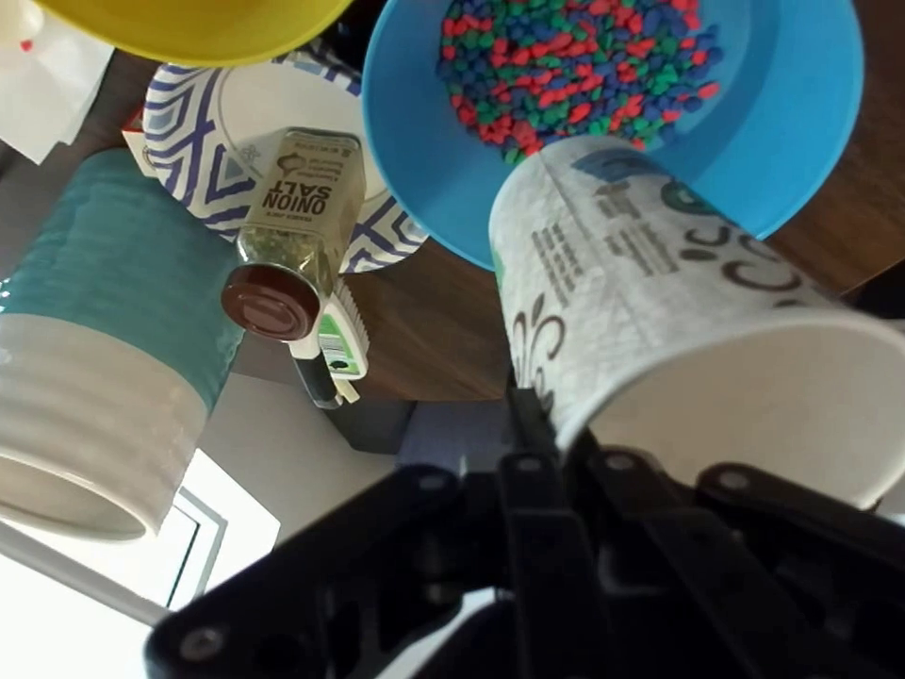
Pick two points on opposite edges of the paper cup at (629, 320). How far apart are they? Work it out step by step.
True span: about 12.2 cm
Opposite edges: (490, 224), (881, 495)
Span in pixels = sqrt((881 - 490)^2 + (495 - 224)^2) = 476 px
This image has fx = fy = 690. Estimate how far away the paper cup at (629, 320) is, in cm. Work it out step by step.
Depth = focal length * true span / span in pixels = 690 * 12.2 / 476 = 17.7 cm
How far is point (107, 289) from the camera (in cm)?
35.8
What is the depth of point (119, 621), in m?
1.121
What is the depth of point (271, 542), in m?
1.445
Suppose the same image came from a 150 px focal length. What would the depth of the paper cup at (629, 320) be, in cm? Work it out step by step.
Depth = focal length * true span / span in pixels = 150 * 12.2 / 476 = 3.8 cm
